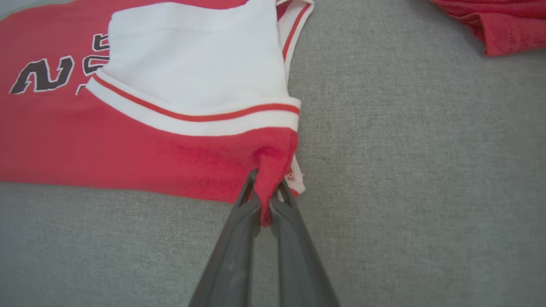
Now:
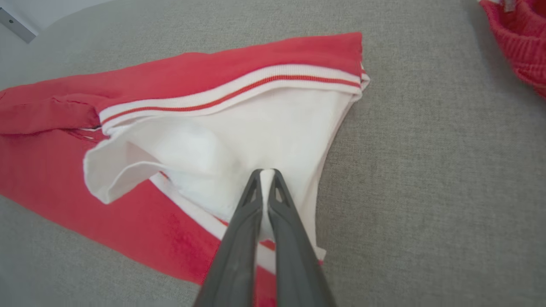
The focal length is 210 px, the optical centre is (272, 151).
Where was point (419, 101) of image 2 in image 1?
[356, 31]
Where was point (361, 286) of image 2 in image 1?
[323, 184]
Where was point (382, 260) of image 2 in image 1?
[339, 159]
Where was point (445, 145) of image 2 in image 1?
[381, 61]
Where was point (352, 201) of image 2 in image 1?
[308, 116]
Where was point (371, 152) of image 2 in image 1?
[319, 75]
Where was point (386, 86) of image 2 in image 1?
[327, 24]
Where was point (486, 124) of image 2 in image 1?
[411, 42]
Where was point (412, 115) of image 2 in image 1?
[351, 42]
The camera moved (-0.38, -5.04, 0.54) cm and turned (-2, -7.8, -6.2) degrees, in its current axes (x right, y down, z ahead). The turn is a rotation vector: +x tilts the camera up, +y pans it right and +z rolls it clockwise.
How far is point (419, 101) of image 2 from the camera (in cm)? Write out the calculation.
Same point in image 1: (356, 31)
Lens distortion: small
Corrected for the turn = (356, 31) rotated by (2, 7.8, 6.2) degrees = (408, 24)
Disparity in y = 24 - 101 = -77 px
Pixels from centre = 24 - 151 = -127 px
Depth = (focal length * move down - pixels from centre * move ahead) / disparity = (210 * (-5.04) - (-127) * 0.54) / (-77) = (-1058.4 - (-68.58)) / (-77) = -989.82 / (-77) = 12.9 cm
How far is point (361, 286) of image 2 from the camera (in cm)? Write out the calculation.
Same point in image 1: (323, 184)
Lens distortion: small
Corrected for the turn = (323, 184) rotated by (2, 7.8, 6.2) degrees = (350, 185)
Disparity in y = 185 - 286 = -101 px
Pixels from centre = 185 - 151 = 34 px
Depth = (focal length * move down - pixels from centre * move ahead) / disparity = (210 * (-5.04) - 34 * 0.54) / (-101) = (-1058.4 - 18.36) / (-101) = -1076.76 / (-101) = 10.7 cm
